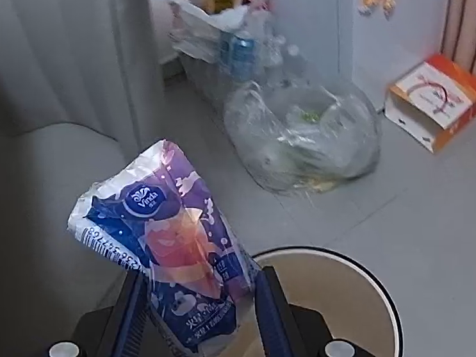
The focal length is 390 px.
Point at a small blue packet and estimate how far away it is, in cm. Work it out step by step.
Pixel: (153, 218)
Edges: (114, 177), (238, 326)
Size in pixels = sqrt((238 - 114)**2 + (326 - 177)**2) = 194 px
Actual size ~ 6.5 cm
Distance from the camera = focal length * actual size / size in pixels = 390 * 6.5 / 194 = 13.1 cm
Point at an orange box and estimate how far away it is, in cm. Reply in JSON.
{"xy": [434, 100], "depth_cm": 92.3}
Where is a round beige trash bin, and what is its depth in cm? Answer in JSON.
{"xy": [299, 268], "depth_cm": 47.3}
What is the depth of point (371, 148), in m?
0.814
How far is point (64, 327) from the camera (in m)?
0.441
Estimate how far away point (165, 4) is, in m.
1.161
